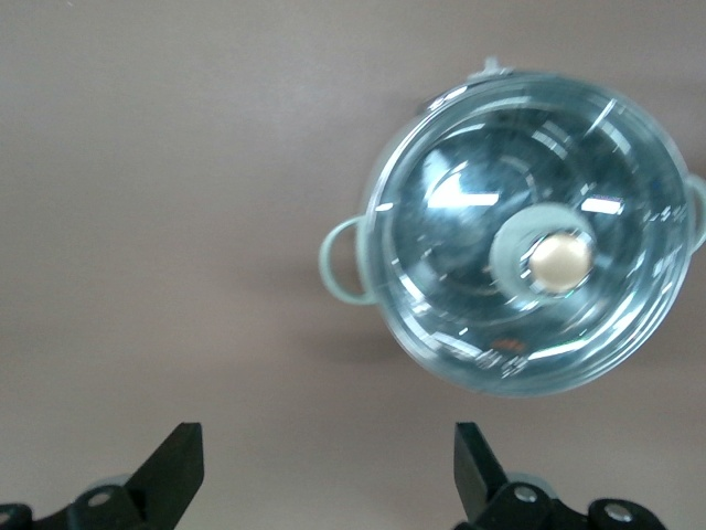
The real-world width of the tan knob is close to 3.5 centimetres.
